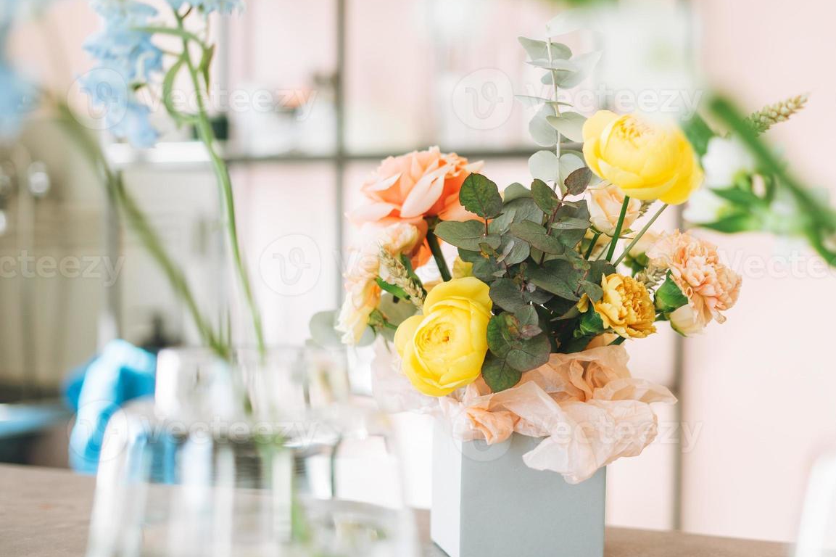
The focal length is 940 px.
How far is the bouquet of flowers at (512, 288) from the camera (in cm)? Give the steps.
Opposite edges: (652, 117), (456, 437)
Actual size: about 27.2 cm
Apparent size = sqrt((652 - 456)^2 + (437 - 117)^2) = 375 px
Depth = focal length * actual size / apparent size = 940 * 27.2 / 375 = 68.2 cm
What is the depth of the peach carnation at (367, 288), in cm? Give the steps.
Opposite edges: (416, 224), (341, 341)
Actual size: about 10.4 cm
Apparent size = sqrt((416 - 341)^2 + (341 - 224)^2) = 139 px
Depth = focal length * actual size / apparent size = 940 * 10.4 / 139 = 70.3 cm
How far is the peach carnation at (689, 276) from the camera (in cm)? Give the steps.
Opposite edges: (672, 233), (705, 327)
Actual size: about 7.2 cm
Apparent size = sqrt((705 - 672)^2 + (327 - 233)^2) = 100 px
Depth = focal length * actual size / apparent size = 940 * 7.2 / 100 = 67.7 cm
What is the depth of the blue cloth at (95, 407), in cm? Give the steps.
Opposite edges: (155, 354), (70, 466)
Actual size: about 35.6 cm
Apparent size = sqrt((155 - 70)^2 + (466 - 354)^2) = 141 px
Depth = focal length * actual size / apparent size = 940 * 35.6 / 141 = 237.3 cm
